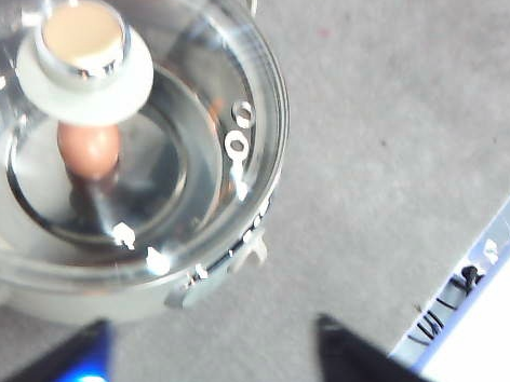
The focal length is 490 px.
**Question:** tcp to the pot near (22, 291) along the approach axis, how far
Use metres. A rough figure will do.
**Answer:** 0.12

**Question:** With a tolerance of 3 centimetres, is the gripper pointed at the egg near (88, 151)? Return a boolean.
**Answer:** false

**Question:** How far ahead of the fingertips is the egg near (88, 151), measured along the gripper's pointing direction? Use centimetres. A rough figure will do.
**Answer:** 21

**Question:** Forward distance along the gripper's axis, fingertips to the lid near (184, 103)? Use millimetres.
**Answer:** 293

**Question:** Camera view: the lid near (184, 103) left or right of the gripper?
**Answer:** left

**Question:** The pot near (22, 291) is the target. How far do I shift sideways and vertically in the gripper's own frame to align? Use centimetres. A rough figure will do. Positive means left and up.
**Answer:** [10, -5]

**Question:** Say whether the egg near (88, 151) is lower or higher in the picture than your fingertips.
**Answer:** higher

